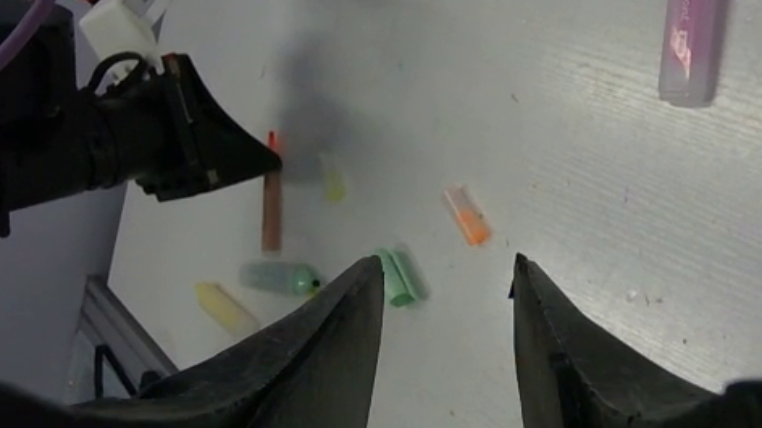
### can u tell if the pink-purple pen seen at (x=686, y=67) is left or right of gripper
Right.

### Tell me the along-axis distance from the gripper's tips to the pink-purple pen. I need it in metres. Round it.
0.16m.

### With 0.1m more along my pointing direction, would I still be short of the translucent orange pen cap seen at (x=464, y=212)?
Yes.

